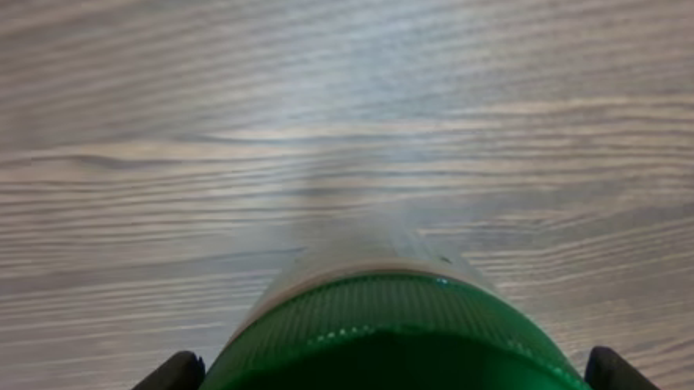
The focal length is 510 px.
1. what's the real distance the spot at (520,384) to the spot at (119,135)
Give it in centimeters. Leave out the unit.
29
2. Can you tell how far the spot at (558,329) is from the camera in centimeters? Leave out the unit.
32
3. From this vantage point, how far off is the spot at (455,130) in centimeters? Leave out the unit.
31
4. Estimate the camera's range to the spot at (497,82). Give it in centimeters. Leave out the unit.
30
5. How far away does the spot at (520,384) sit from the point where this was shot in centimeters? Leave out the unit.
6
